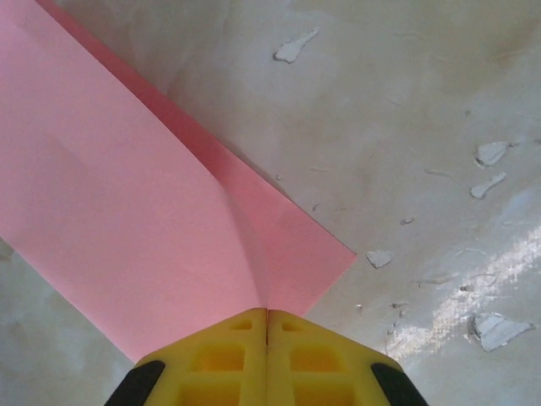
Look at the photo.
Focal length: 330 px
Where along the depth axis is pixel [69, 193], counting from the camera in centimetres? 14.6
Compute the depth of pixel [450, 79] in camera coordinates. Measure in centimetres. 10.2
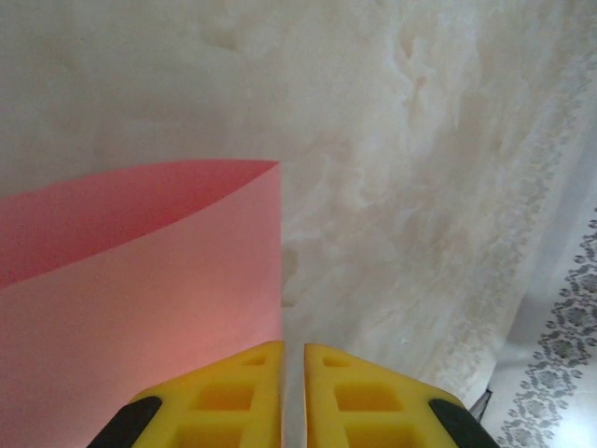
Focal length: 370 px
Where along the depth axis is pixel [153, 349], counting from the camera in centimetres? 9.5
Compute the depth of pixel [104, 122] in camera coordinates. Measure in centimetres. 7.8
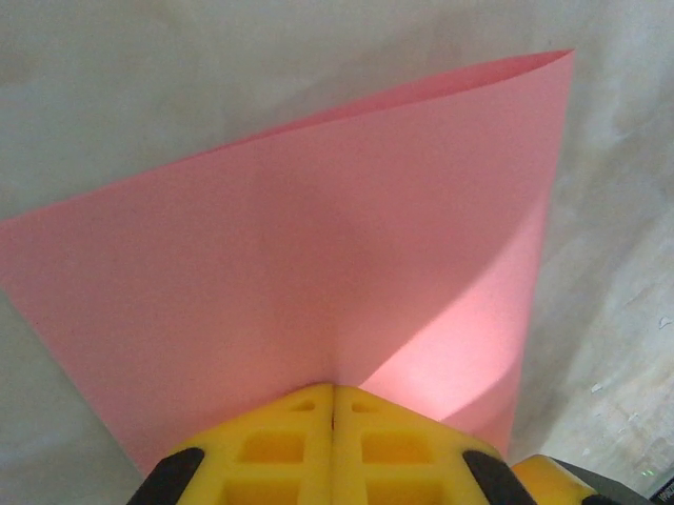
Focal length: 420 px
Where along the depth axis is pixel [643, 173], counting from the camera in centimetres? 12.9
Compute the depth of pixel [351, 61] in camera coordinates. Measure in centimetres. 6.5
